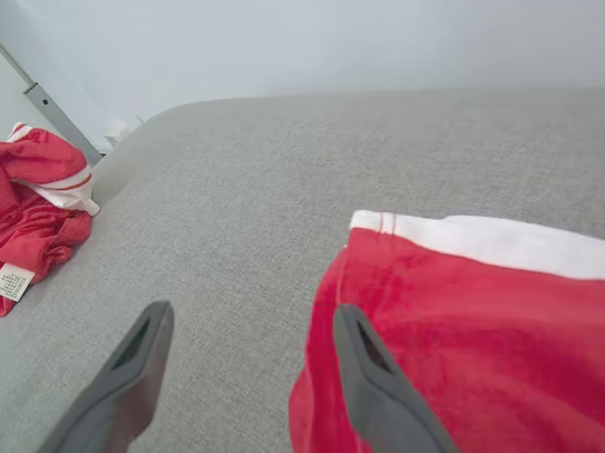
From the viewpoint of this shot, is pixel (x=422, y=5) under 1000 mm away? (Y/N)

Y

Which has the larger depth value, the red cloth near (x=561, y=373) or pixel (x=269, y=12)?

Pixel (x=269, y=12)

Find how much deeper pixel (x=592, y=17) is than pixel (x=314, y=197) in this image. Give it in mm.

125 mm

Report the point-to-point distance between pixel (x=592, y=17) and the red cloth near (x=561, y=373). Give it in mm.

384 mm

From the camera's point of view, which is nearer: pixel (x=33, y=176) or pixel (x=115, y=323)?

Pixel (x=115, y=323)

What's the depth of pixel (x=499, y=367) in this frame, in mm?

166 mm

